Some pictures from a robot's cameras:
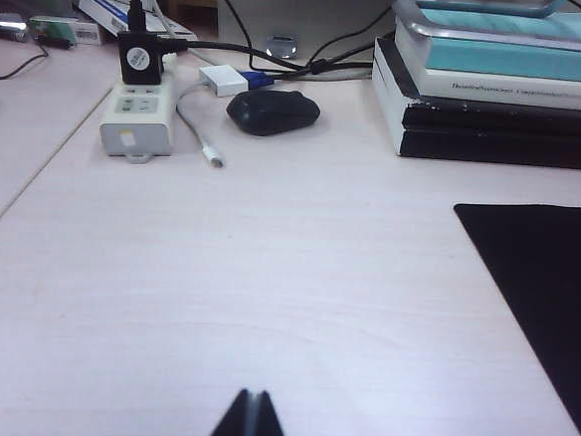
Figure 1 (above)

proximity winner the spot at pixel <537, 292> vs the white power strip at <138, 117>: the spot at pixel <537, 292>
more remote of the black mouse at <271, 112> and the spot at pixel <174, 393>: the black mouse at <271, 112>
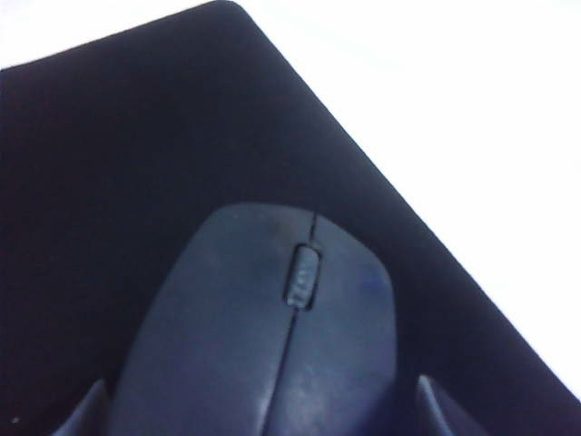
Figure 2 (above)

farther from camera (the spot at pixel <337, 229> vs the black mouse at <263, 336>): the spot at pixel <337, 229>
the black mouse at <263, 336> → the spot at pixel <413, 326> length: 2.2 inches
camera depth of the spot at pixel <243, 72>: 5.7 inches
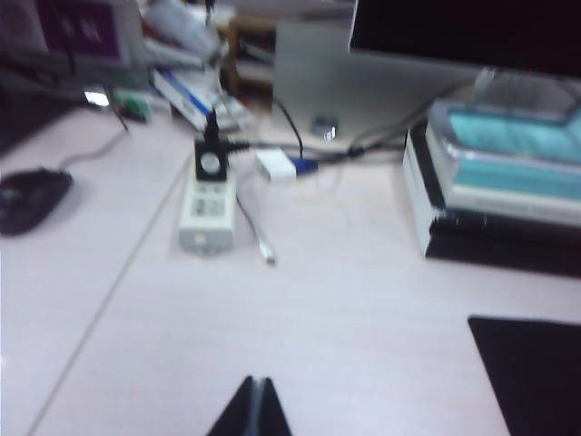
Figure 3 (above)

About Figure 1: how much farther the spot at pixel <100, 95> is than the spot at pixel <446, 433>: 11.1 inches
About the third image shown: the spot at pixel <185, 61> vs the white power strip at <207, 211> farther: the spot at pixel <185, 61>
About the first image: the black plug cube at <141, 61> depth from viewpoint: 16.9 inches
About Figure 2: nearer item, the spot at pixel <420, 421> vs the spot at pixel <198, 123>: the spot at pixel <420, 421>
